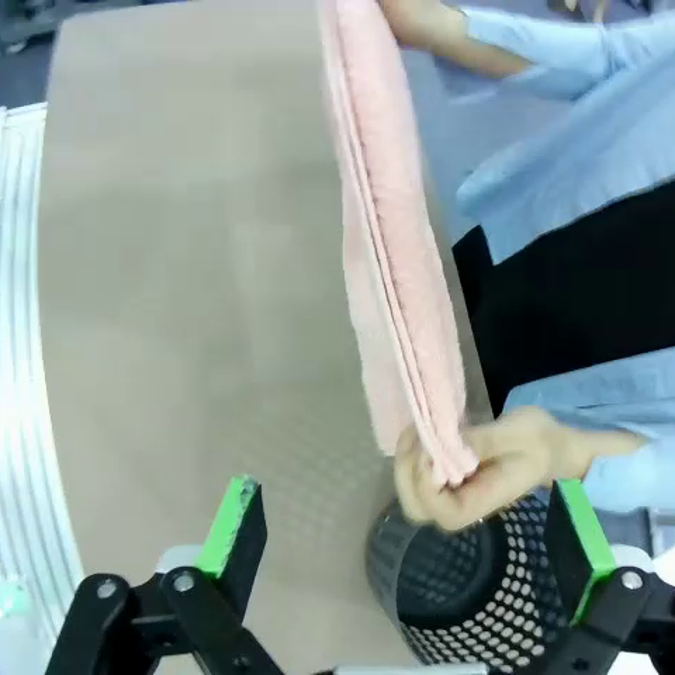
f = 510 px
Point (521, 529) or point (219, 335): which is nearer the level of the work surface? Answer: Point (219, 335)
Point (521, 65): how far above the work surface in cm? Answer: 31 centimetres
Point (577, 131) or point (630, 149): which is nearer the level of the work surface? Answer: Point (577, 131)
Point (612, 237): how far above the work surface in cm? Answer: 26 centimetres
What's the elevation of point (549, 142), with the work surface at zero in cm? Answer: 23 centimetres
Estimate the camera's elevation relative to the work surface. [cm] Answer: 65 centimetres
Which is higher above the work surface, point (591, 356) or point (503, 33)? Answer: Point (503, 33)
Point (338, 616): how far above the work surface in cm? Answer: 0 centimetres
